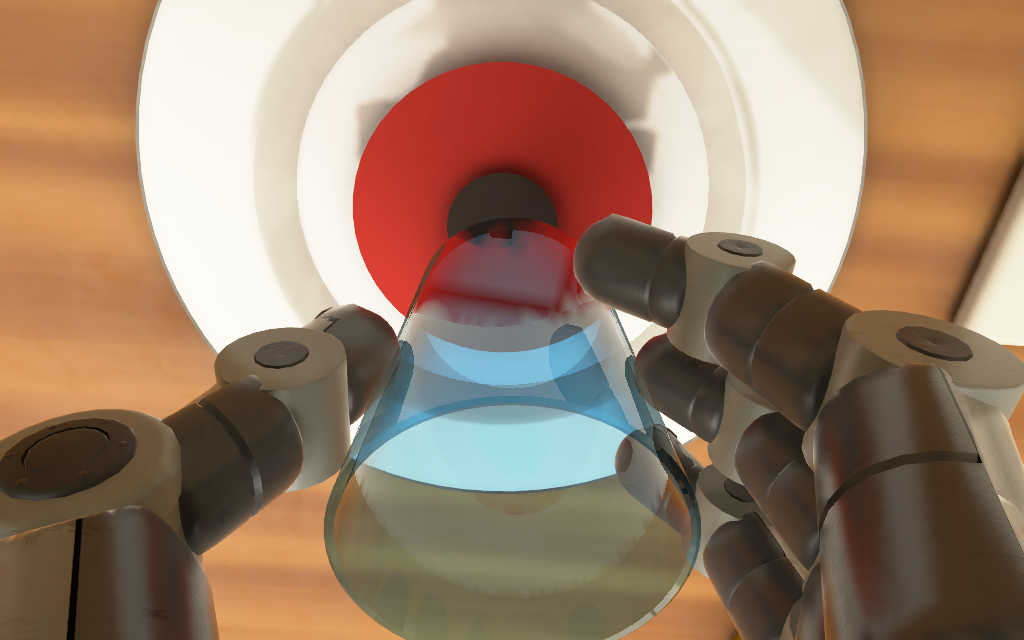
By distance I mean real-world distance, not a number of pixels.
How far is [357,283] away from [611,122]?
11.8 cm

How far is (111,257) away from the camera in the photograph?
251mm

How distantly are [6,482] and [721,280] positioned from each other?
4.66 inches

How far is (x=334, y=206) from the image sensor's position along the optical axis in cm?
23.7

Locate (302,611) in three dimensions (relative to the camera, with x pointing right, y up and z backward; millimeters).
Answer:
(-119, -165, -348)

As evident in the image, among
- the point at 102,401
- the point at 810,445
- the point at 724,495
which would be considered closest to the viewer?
the point at 810,445

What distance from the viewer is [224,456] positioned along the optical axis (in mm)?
105

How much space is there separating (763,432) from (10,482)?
12.7 cm

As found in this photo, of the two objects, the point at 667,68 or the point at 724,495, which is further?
the point at 667,68

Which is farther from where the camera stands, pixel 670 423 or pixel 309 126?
pixel 670 423

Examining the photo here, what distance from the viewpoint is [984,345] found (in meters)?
0.089

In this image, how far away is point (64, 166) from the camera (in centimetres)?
23.4

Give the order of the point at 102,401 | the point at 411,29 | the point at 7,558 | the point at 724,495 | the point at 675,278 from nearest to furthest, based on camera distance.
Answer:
1. the point at 7,558
2. the point at 675,278
3. the point at 724,495
4. the point at 411,29
5. the point at 102,401

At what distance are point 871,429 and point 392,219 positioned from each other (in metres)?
0.182

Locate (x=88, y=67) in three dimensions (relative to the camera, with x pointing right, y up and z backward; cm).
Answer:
(-15.1, 9.0, -21.9)

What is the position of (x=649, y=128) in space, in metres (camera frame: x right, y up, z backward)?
(0.050, 0.070, -0.224)

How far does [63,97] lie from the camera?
0.223 meters

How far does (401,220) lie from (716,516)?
0.480 feet

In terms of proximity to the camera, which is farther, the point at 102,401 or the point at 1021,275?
the point at 102,401

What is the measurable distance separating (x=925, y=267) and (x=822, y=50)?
0.361 ft

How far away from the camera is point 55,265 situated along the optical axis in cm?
25.3

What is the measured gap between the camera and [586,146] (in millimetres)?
214

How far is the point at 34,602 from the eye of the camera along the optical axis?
0.071 metres
